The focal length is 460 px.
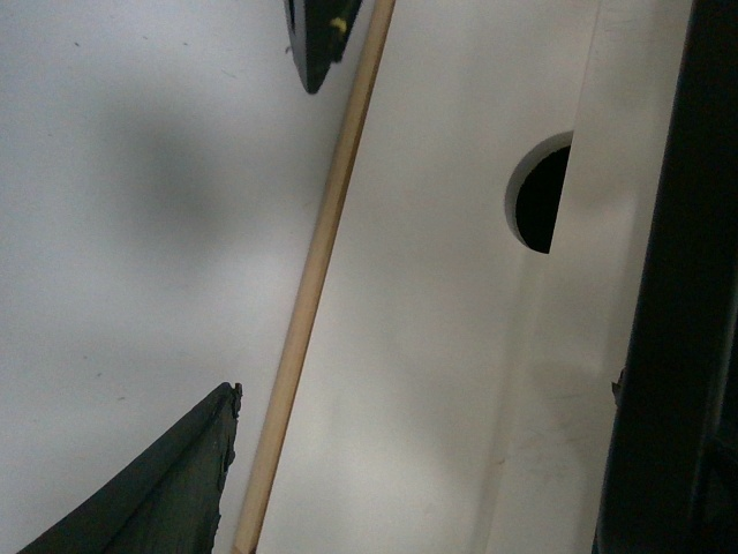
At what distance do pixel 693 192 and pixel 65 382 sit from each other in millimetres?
183

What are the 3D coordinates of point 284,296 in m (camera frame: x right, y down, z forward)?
(-0.040, 0.006, 0.213)

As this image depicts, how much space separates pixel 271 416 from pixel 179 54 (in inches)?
6.02

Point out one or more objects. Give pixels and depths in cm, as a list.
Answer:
- notch (541, 199): 14.8 cm

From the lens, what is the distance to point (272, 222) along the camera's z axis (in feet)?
0.674

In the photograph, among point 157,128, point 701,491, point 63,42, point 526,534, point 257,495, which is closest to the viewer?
point 701,491

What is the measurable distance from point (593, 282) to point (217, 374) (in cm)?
14.8

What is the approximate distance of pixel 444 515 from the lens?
0.453ft

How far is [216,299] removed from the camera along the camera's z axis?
0.189 metres

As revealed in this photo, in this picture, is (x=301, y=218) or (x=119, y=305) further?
(x=301, y=218)

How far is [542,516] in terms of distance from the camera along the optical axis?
0.119 meters

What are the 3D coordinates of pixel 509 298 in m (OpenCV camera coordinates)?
(0.043, 0.005, 0.142)

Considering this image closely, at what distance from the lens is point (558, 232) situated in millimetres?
130

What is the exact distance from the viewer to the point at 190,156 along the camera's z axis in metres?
0.177

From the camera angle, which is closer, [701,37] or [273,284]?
[701,37]

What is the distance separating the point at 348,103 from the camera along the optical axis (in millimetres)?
227

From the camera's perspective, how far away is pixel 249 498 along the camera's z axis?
0.674 ft

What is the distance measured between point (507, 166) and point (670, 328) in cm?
8.8
